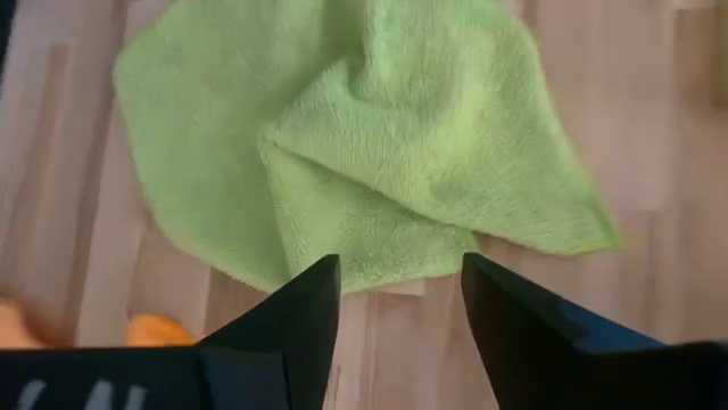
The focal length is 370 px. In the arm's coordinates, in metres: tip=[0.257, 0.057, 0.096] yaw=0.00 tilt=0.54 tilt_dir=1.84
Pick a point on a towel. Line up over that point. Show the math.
Towel: pixel (364, 148)
Going straight down, the gripper lands at: (417, 267)
Offset right in the image ≈ -0.027 m
Offset up in the image ≈ 0.065 m
Image right, in the arm's axes = (cos(yaw), sin(yaw)) = (cos(0.00), sin(0.00)) = (1.000, 0.000)
Image up, in the arm's axes = (-sin(yaw), cos(yaw)) = (0.000, 1.000)
Move = offset right × image right + offset up × image up = -0.027 × (1.000, 0.000) + 0.065 × (0.000, 1.000) = (-0.027, 0.065) m
New position = tip + move = (0.257, 0.057) + (-0.027, 0.065) = (0.230, 0.122) m
Distance to move = √((-0.027)² + 0.065²) = 0.070 m
Lined up already (within 0.02 m)? 0.070 ≥ 0.02, so no
